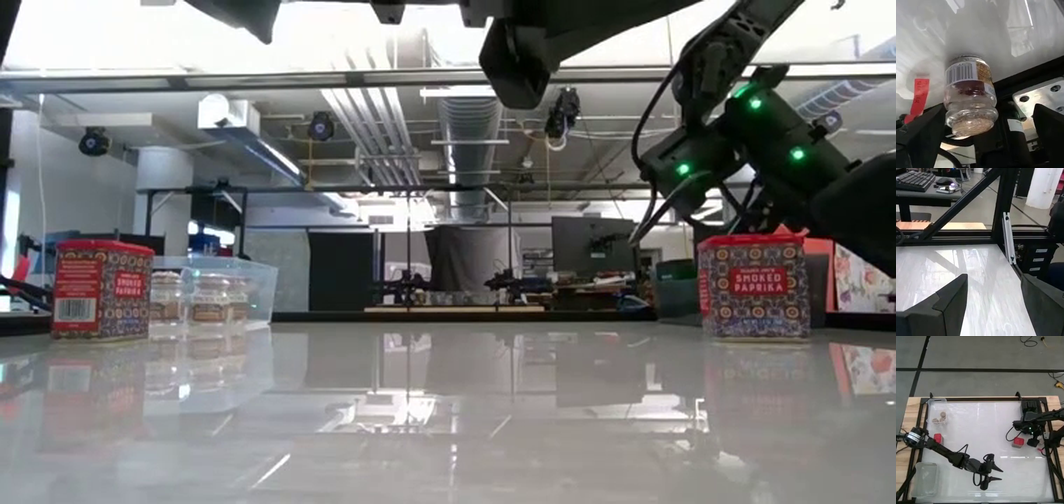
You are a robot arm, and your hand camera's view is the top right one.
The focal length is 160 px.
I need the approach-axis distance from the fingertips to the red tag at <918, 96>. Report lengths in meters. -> 0.050 m
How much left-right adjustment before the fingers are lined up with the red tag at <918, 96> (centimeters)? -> left: 6.9 cm
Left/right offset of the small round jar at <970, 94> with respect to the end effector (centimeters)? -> left: 1.5 cm
